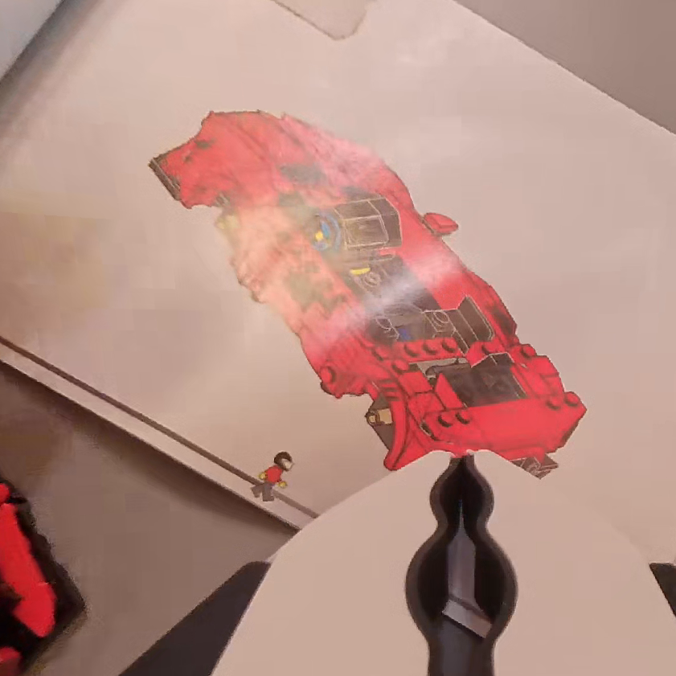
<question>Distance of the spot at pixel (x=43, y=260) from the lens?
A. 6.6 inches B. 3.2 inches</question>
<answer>A.</answer>
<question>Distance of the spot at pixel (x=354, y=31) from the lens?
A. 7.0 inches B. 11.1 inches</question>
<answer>A.</answer>
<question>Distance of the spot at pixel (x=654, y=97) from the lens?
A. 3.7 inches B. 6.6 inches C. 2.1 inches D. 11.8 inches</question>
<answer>B.</answer>
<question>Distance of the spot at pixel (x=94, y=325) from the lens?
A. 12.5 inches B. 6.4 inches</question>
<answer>B.</answer>
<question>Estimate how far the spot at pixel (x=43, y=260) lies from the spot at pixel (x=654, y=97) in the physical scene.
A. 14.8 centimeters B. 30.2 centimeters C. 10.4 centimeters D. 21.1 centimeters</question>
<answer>A.</answer>
